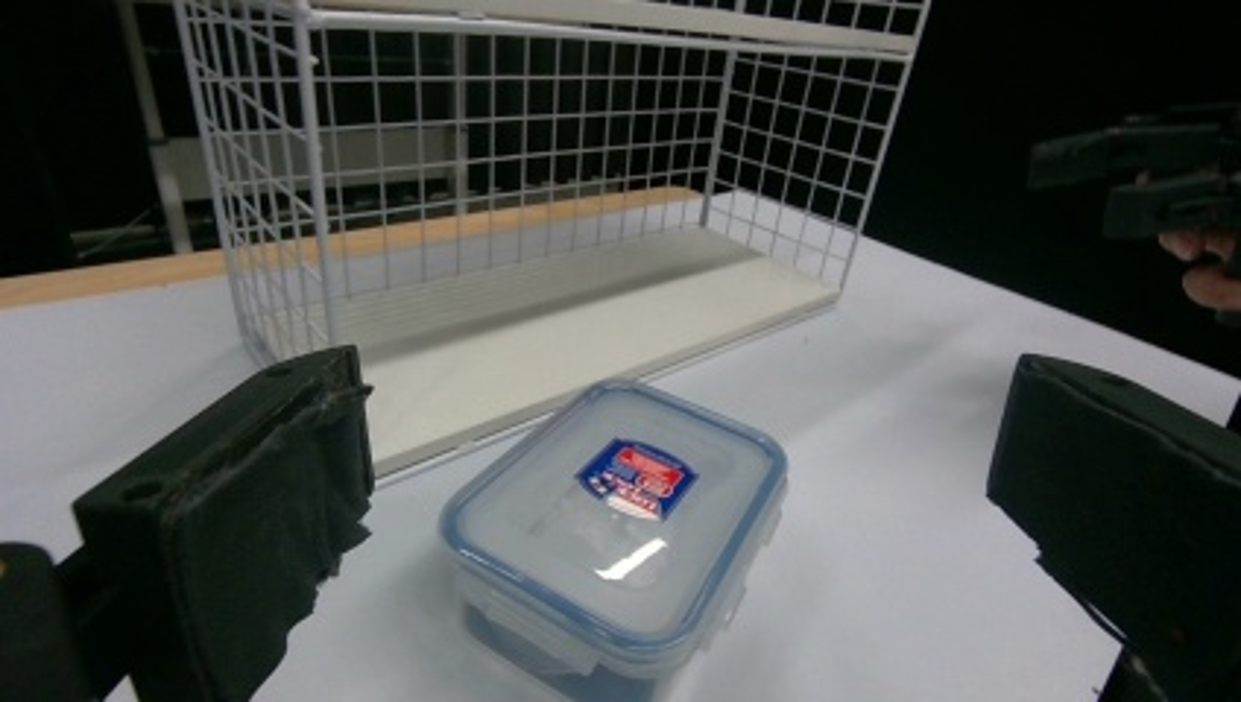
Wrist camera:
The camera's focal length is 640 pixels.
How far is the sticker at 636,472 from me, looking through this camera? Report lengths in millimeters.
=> roughly 235 mm
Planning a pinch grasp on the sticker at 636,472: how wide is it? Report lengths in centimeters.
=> roughly 3.4 cm
